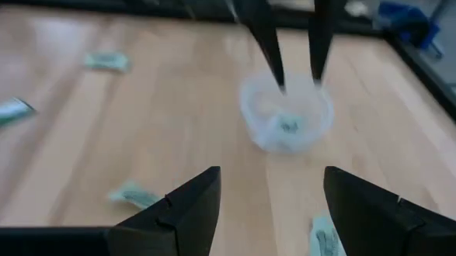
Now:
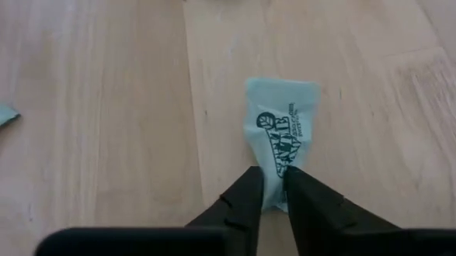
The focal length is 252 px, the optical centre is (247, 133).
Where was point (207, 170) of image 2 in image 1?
[278, 252]
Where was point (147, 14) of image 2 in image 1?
[242, 156]
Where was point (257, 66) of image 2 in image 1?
[302, 196]
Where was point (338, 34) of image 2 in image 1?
hidden
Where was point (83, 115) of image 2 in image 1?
hidden
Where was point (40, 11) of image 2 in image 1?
[183, 144]
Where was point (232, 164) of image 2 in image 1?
[291, 250]
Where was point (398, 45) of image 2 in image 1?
hidden
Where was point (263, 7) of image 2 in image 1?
[304, 163]
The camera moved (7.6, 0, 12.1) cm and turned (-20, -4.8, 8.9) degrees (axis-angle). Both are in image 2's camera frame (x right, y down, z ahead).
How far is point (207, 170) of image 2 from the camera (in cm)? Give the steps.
In image 1: (278, 252)
Lens distortion: small
With the camera's turn undone = (278, 252) rotated by (20, 4.8, -8.9) degrees = (306, 150)
Disparity in x = 306 - 207 = 99 px
Pixels from centre = 306 - 247 = 59 px
Depth = (focal length · move right - pixels from centre · move ahead) / disparity = (252 · 7.6 - 59 · 12.1) / 99 = (1915.2 - 713.9) / 99 = 1201.3 / 99 = 12.1 cm
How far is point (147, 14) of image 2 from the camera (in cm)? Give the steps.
In image 1: (242, 156)
Lens distortion: small
With the camera's turn undone = (242, 156) rotated by (20, 4.8, -8.9) degrees = (260, 66)
Disparity in x = 260 - 147 = 113 px
Pixels from centre = 260 - 247 = 13 px
Depth = (focal length · move right - pixels from centre · move ahead) / disparity = (252 · 7.6 - 13 · 12.1) / 113 = (1915.2 - 157.3) / 113 = 1757.9 / 113 = 15.6 cm
